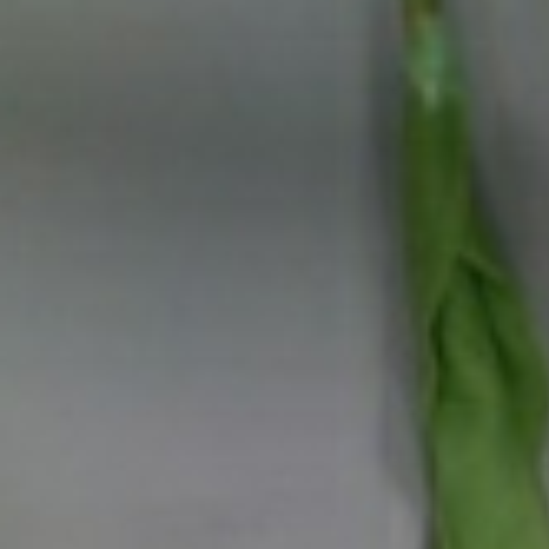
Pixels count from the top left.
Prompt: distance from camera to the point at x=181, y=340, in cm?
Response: 15 centimetres

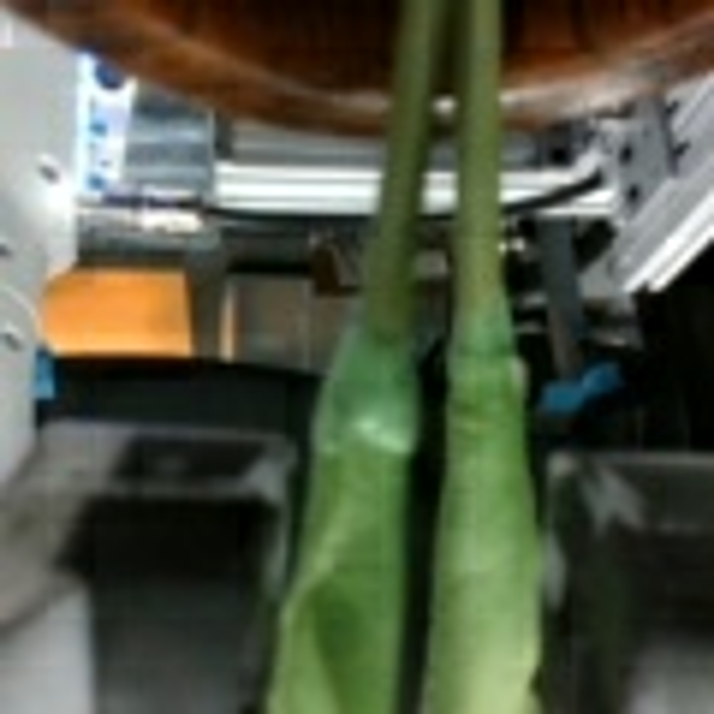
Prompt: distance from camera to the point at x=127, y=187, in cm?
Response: 47 centimetres

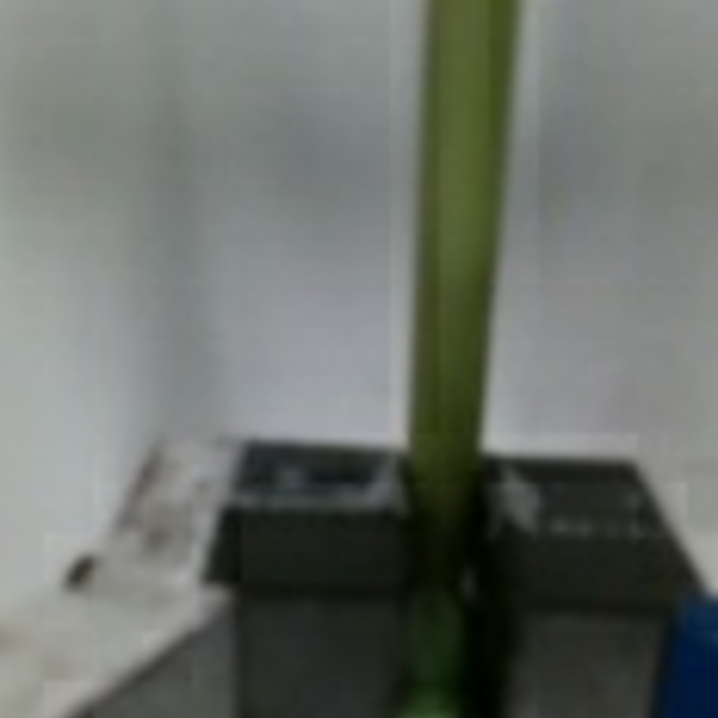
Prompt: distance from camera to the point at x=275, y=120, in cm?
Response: 14 centimetres

